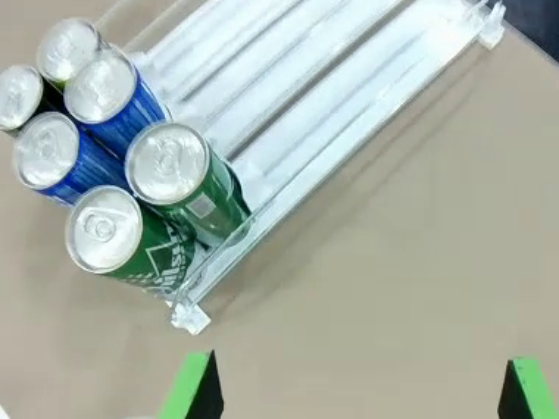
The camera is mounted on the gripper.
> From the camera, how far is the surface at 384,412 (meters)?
0.380
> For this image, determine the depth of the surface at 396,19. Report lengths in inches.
18.1
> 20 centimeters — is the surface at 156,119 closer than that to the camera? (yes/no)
no
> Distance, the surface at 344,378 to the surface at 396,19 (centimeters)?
31.8
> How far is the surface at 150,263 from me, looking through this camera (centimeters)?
32.5
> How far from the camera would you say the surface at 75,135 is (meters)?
0.321
